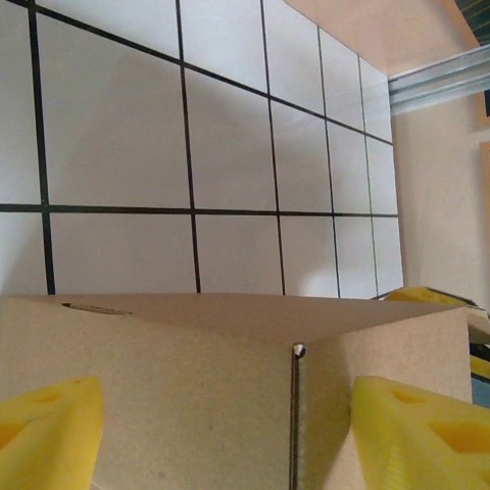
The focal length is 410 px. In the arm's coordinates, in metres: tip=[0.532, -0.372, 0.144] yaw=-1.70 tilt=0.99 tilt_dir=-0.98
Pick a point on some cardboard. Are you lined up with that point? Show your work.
Cardboard: pixel (213, 402)
Spot straight below the gripper: (223, 394)
Offset right in the image ≈ -0.004 m
Offset up in the image ≈ -0.002 m
Image right, in the arm's axes = (cos(yaw), sin(yaw)) = (cos(-1.70), sin(-1.70)) = (-0.129, -0.992)
Image up, in the arm's axes = (-sin(yaw), cos(yaw)) = (0.992, -0.129)
Move = offset right * image right + offset up * image up = -0.004 * (-0.129, -0.992) + (-0.002) * (0.992, -0.129) = (-0.001, 0.004) m
New position = tip + move = (0.532, -0.372) + (-0.001, 0.004) = (0.531, -0.368) m
Distance to move = sqrt((-0.001)^2 + 0.004^2) = 0.004 m
Lined up (within 0.02 m)? 0.004 < 0.02, so yes
